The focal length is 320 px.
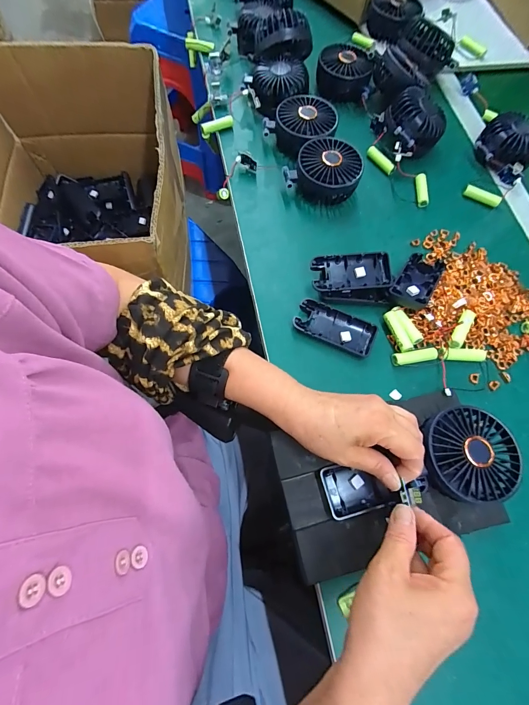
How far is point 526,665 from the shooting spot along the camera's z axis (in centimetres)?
29.5

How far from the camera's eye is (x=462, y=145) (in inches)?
20.04

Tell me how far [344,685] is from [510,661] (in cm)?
22.6

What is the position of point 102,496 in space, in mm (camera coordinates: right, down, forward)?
(-94, 84, 189)

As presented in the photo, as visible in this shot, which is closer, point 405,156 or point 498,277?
point 498,277

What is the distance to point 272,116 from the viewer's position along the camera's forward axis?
0.476 metres

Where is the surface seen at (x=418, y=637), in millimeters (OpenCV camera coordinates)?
(91, 169, 193)

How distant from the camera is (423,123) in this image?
0.448 m

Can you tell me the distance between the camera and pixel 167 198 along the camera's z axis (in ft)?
1.267

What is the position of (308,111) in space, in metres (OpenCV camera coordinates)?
(0.062, -0.338, 0.456)

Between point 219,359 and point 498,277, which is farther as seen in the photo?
point 498,277

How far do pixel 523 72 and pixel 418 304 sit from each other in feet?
1.990

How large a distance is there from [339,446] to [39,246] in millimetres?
269

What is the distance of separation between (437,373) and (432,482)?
123 millimetres

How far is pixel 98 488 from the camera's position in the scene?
0.188 m

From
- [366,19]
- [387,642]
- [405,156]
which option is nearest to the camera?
[387,642]

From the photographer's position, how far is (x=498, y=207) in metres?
0.466

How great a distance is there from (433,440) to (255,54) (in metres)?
0.614

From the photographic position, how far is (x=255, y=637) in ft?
1.498

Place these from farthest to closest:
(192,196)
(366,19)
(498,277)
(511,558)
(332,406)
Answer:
(192,196) > (366,19) > (498,277) > (511,558) > (332,406)

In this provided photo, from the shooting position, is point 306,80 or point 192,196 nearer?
point 306,80

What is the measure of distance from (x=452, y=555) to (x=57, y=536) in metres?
0.249

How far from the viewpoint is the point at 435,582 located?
0.696 ft
